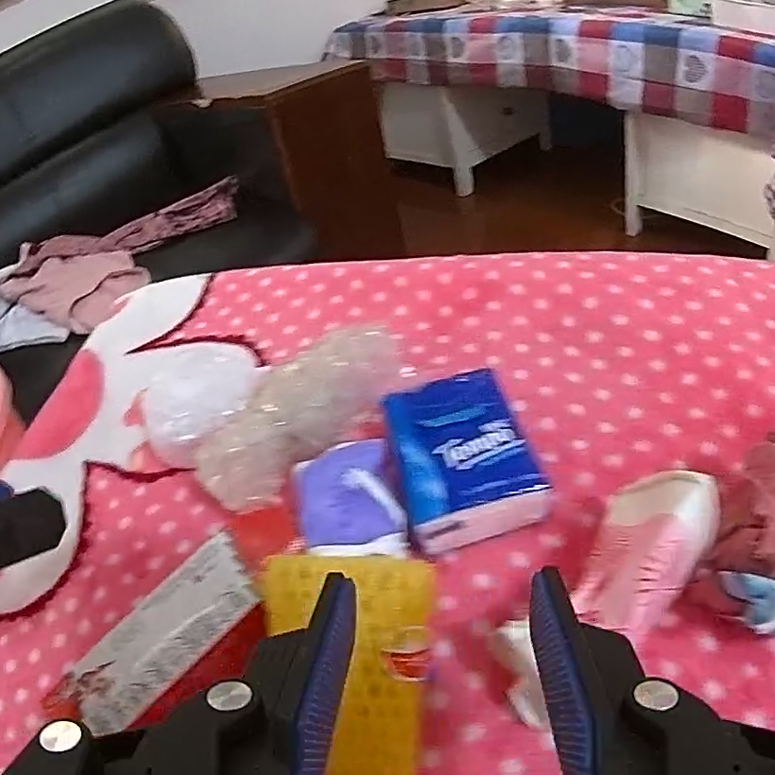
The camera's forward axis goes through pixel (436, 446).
Q1. Provide the 3D position vector of the blue tissue pack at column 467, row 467 in the camera's frame, axes x right, y down, z forward, in m.
A1. [0.010, 0.012, 0.222]

